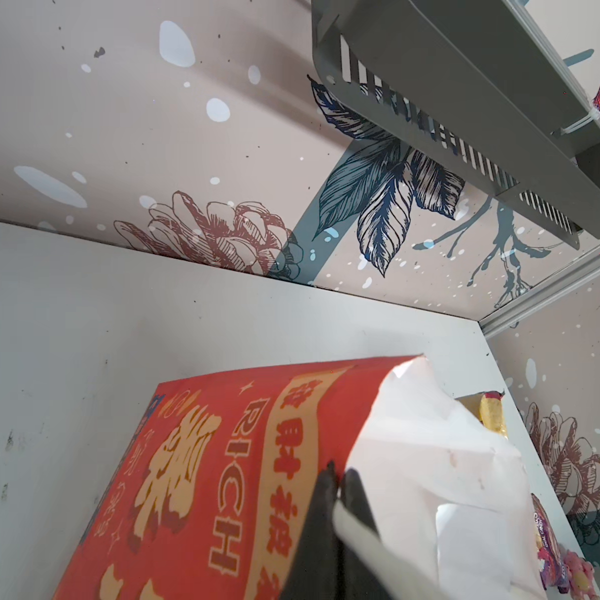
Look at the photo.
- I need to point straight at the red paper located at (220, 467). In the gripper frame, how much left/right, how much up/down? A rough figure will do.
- 4cm left, 3cm down
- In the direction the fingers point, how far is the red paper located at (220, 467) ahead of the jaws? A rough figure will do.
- roughly 3cm
